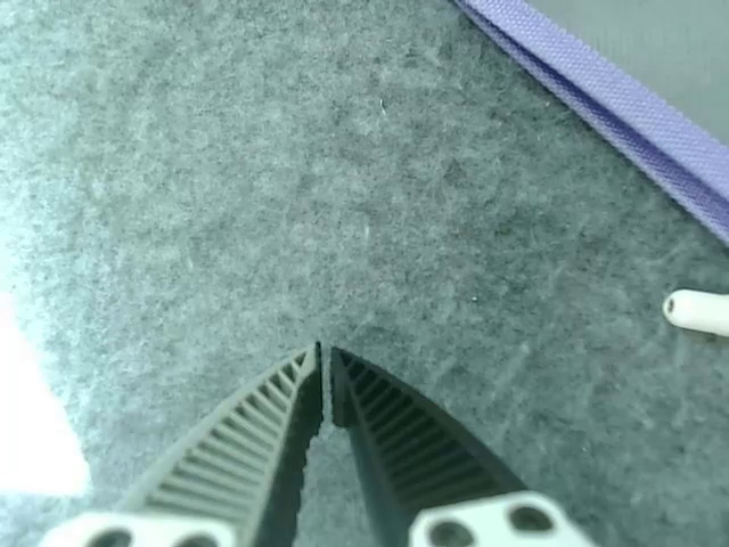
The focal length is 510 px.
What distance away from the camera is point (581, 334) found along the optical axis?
0.153 m

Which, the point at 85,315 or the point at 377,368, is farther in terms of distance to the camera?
the point at 85,315

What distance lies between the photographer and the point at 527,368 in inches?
5.91

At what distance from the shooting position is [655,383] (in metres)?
0.150

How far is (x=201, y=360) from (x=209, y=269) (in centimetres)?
2.7

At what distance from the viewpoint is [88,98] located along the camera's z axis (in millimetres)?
169

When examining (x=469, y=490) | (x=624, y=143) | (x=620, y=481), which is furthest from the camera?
(x=624, y=143)

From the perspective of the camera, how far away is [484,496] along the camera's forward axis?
81 mm

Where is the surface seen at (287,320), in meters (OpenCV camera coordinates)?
(-0.022, 0.014, 0.153)

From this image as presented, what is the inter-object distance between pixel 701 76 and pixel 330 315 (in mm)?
149

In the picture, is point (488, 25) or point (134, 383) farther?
point (488, 25)

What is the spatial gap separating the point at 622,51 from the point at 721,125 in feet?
0.134

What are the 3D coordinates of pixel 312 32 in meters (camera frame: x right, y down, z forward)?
(-0.017, -0.083, 0.177)

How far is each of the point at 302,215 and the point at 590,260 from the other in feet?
0.295

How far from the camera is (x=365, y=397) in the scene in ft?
0.364

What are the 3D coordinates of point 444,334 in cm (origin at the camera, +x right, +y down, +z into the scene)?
(2.4, 1.8, 15.2)

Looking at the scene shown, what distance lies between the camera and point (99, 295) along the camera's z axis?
6.06 inches

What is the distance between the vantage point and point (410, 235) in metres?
0.160

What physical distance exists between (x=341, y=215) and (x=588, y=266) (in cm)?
7.8

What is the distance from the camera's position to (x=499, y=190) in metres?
0.164

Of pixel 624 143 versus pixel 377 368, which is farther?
pixel 624 143

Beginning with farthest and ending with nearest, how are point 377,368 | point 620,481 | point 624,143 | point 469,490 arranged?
point 624,143 → point 620,481 → point 377,368 → point 469,490
